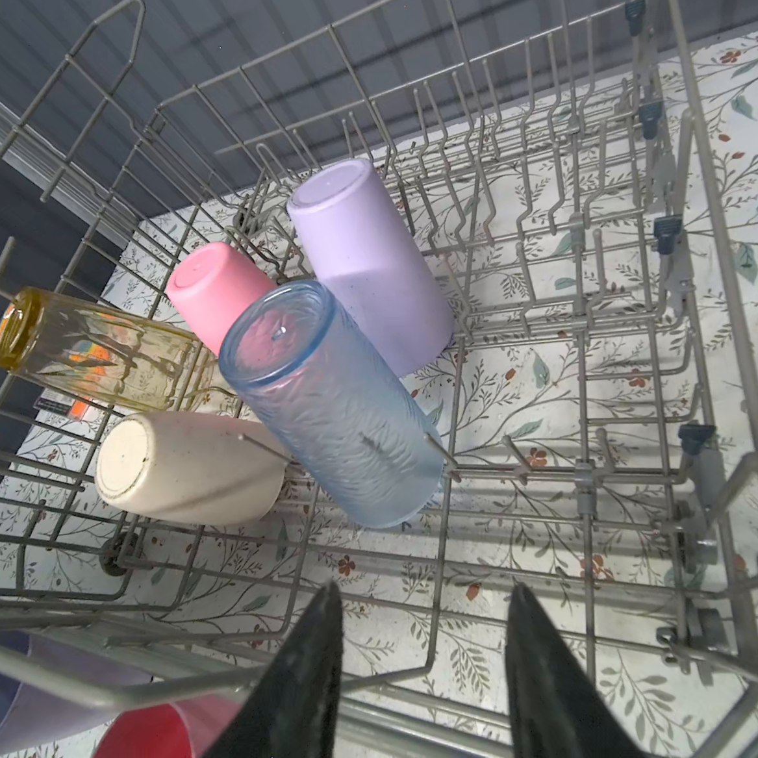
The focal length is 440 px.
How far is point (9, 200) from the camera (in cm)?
67.9
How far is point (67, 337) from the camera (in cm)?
33.1
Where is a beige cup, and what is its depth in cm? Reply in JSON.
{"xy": [184, 467], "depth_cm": 27.4}
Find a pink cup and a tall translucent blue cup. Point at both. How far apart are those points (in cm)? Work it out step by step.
Pink cup: at (219, 282), depth: about 32.5 cm
Tall translucent blue cup: at (305, 369), depth: about 20.0 cm
Offset in the image plane: about 11.3 cm
Depth offset = 32.5 - 20.0 = 12.5 cm
Total distance = sqrt(offset in the image plane^2 + depth offset^2) = sqrt(11.3^2 + 12.5^2) = 16.9 cm
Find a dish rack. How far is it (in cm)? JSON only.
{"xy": [651, 610], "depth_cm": 24.9}
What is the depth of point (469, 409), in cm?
35.4
